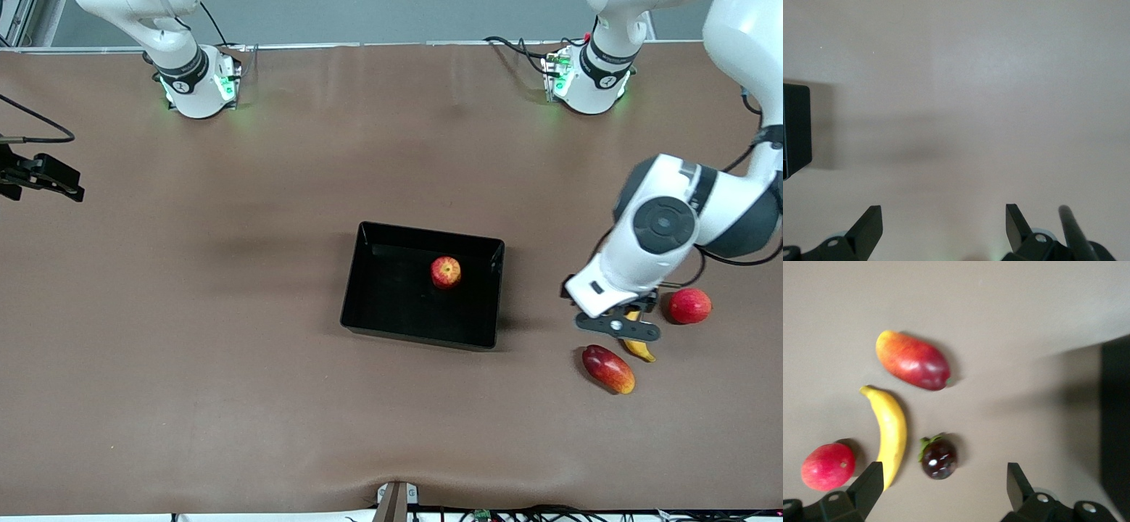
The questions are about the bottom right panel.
aligned with the dark round fruit located at (939, 458) within 0.78 inches? Answer: no
Forward gap along the tool axis between gripper tips and the banana located at (889, 435) in inches? Answer: 6.5 inches
How far to go forward till I'm level with the dark round fruit located at (939, 458) in inches? Answer: 5.5 inches
Would the tool's pointing direction hit within 2 inches of the banana located at (889, 435)? Answer: no
